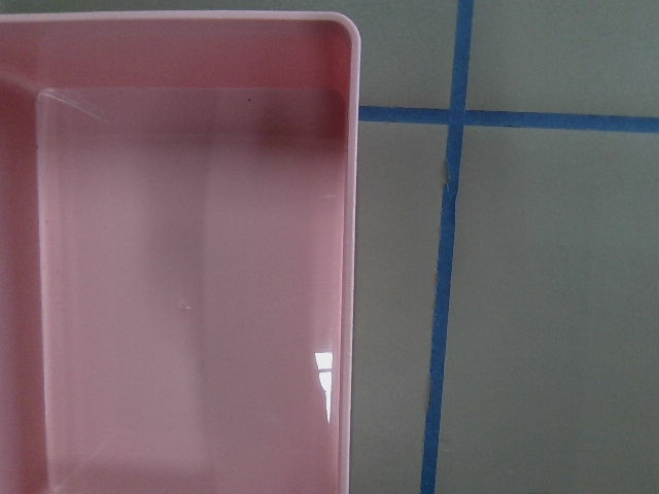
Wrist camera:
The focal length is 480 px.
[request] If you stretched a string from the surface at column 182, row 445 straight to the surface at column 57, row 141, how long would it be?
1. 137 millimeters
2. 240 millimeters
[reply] 2
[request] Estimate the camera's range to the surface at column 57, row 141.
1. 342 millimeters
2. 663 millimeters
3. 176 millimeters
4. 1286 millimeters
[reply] 1
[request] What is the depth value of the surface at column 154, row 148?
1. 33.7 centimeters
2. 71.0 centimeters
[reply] 1
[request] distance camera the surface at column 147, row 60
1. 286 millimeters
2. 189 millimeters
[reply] 1
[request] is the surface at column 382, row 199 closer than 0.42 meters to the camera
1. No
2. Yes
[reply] 2
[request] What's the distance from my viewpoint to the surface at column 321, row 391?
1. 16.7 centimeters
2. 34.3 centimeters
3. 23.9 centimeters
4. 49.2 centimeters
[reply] 2
